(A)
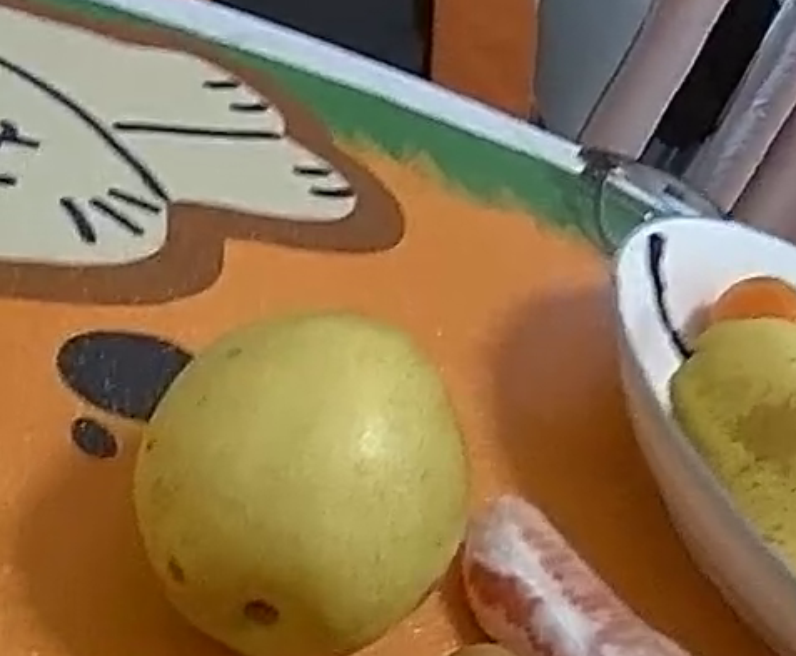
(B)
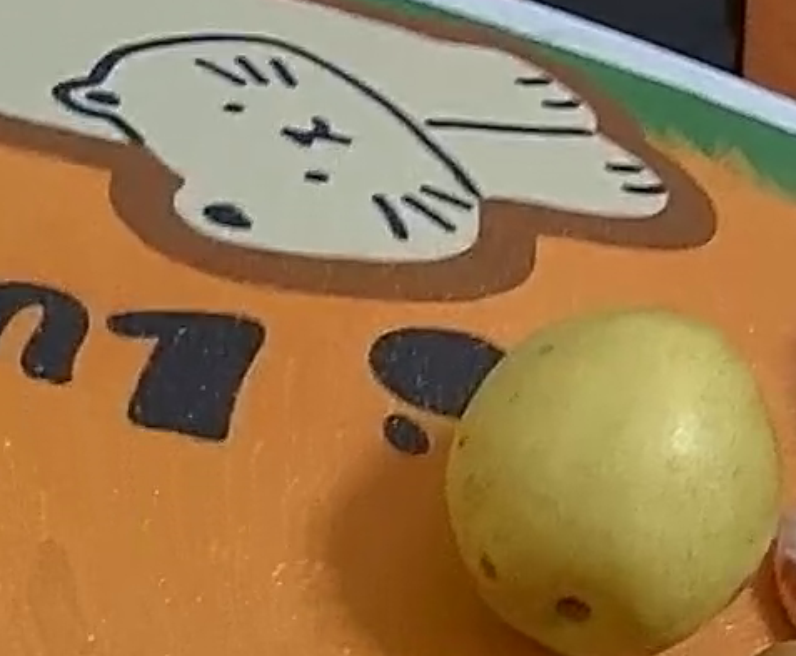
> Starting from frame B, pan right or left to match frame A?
Right.
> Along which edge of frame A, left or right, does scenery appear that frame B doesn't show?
Right.
